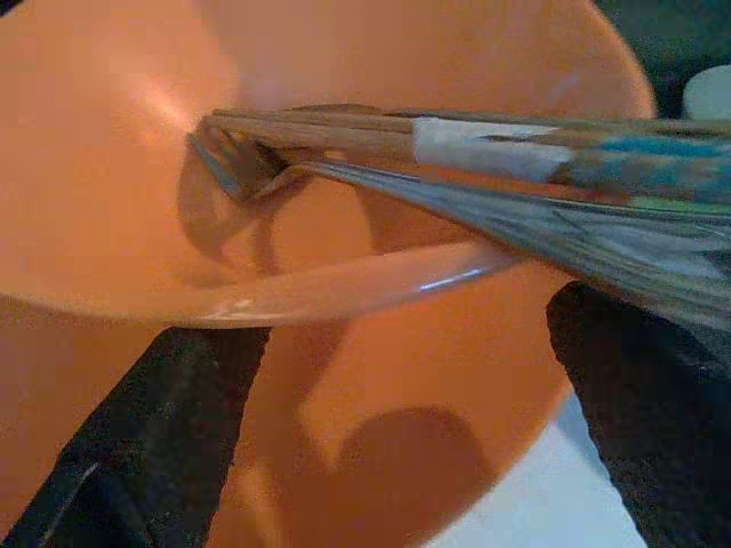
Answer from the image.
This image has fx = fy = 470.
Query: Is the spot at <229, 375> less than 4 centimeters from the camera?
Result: No
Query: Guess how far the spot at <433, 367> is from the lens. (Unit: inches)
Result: The distance between the lens and the spot at <433, 367> is 4.8 inches.
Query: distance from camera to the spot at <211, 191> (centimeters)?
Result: Looking through the camera, the spot at <211, 191> is about 16.6 centimeters away.
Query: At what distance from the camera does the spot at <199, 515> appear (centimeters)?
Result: The spot at <199, 515> sits 6.9 centimeters from the camera.
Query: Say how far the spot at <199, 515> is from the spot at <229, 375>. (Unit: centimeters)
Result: The spot at <199, 515> and the spot at <229, 375> sit about 2.1 centimeters from each other.
